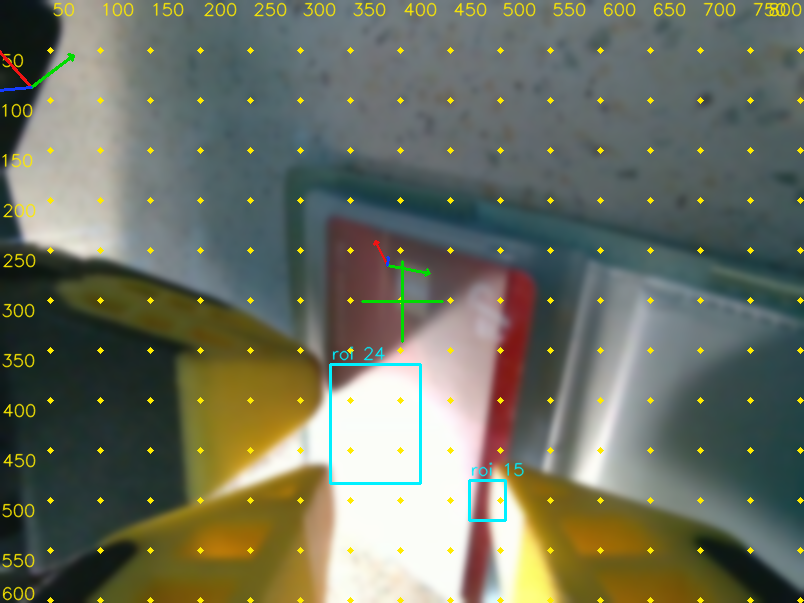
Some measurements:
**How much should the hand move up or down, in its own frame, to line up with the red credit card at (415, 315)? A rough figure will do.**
up 2 cm

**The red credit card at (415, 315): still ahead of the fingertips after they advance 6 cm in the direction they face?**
no

